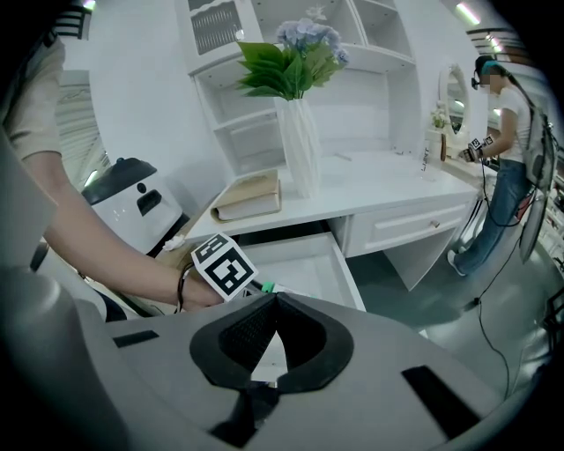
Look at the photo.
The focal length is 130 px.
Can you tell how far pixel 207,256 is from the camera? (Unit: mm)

163 millimetres.

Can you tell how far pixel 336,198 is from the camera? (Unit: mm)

285 millimetres.

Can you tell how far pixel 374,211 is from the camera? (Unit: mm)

252 millimetres.

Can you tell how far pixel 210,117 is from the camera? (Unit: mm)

408 millimetres.

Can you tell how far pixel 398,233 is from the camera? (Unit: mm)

295 millimetres.

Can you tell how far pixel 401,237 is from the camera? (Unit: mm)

304 millimetres.

